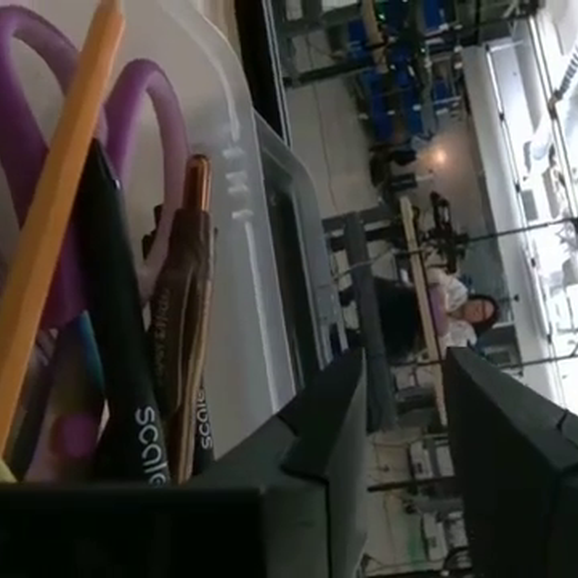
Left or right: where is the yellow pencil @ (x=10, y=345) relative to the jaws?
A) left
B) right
A)
